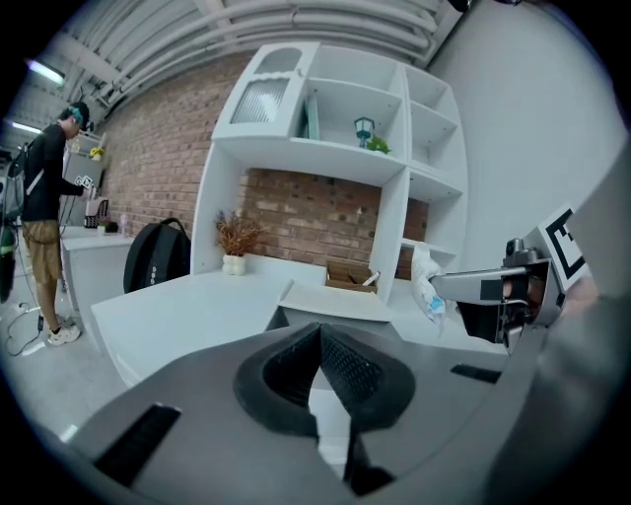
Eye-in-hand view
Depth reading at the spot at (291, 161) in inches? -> 21.9
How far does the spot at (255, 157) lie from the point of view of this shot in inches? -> 21.6
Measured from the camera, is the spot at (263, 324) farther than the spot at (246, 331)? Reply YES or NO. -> YES.
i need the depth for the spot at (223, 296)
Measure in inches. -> 14.8
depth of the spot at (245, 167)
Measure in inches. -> 25.9
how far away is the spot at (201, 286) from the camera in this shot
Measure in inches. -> 15.6
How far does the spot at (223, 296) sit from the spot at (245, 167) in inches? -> 24.8
